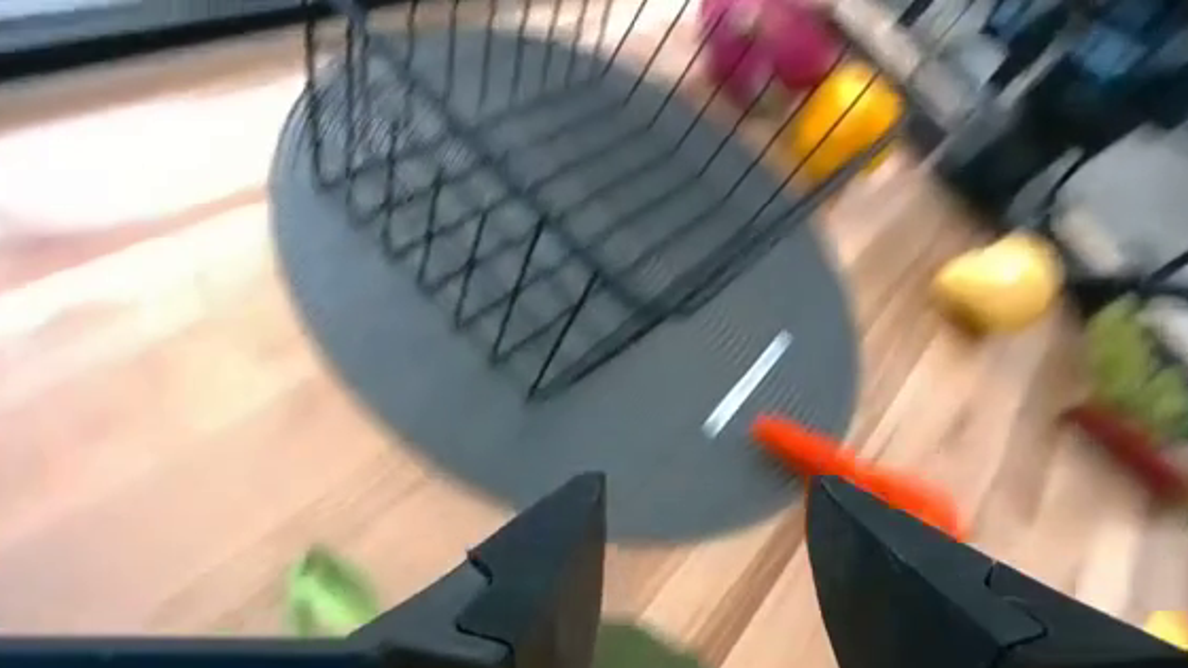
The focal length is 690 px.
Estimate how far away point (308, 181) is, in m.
0.346
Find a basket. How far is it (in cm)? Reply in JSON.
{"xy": [558, 179], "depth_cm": 42.6}
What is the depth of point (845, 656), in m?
0.091
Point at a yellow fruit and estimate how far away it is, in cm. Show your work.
Pixel: (836, 134)
Edges: (802, 160), (881, 81)
Span in pixels = √((881 - 802)² + (160 - 81)²) = 112 px
Physical span ≈ 8.3 cm
Distance = focal length · physical span / span in pixels = 690 · 8.3 / 112 = 51.1 cm
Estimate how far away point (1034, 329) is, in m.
0.614
